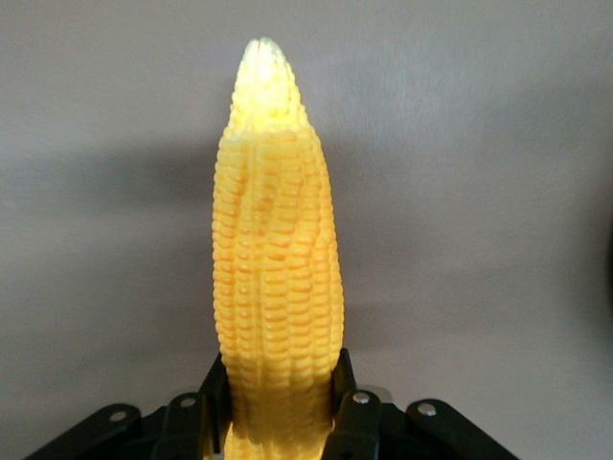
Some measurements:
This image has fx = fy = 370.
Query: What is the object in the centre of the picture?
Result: It is a yellow corn cob.
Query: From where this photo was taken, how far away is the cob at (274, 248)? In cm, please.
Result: ~12.4 centimeters
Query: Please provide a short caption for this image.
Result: Corn cob held by black gripper
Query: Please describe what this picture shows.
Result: The picture shows a yellow corn cob, brightly lit at its tip, between the black jaws of a gripper against a smooth grey surface.
